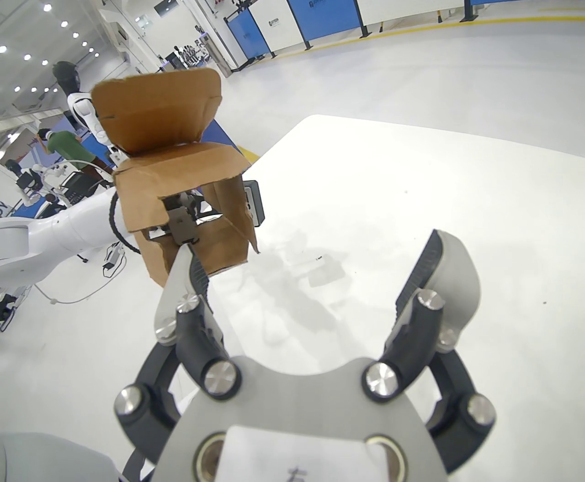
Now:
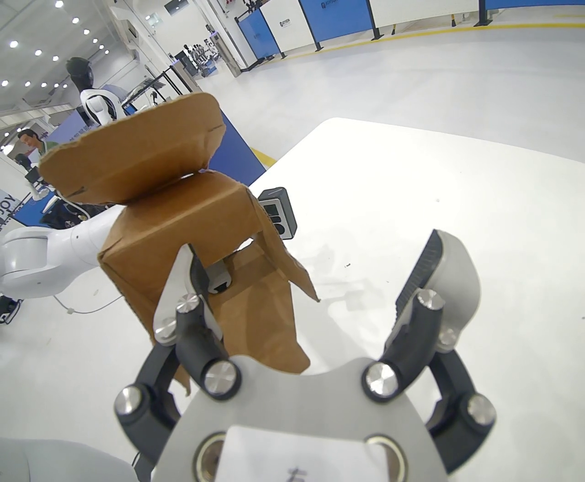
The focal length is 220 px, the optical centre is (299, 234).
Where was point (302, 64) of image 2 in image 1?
[292, 63]
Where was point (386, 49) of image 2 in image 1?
[374, 47]
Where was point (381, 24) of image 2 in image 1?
[369, 22]
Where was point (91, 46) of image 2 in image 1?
[81, 50]
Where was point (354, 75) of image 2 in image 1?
[343, 73]
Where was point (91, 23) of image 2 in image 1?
[80, 26]
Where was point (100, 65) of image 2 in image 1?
[90, 69]
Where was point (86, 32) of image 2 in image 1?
[75, 35]
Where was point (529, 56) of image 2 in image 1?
[514, 50]
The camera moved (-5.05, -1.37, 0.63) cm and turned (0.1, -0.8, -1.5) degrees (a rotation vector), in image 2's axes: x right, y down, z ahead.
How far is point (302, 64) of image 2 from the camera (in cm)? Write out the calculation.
Same point in image 1: (292, 63)
Lens distortion: too large to triangulate
Depth: about 393.9 cm
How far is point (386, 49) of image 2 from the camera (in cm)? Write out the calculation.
Same point in image 1: (374, 47)
Lens distortion: too large to triangulate
Depth: about 274.7 cm
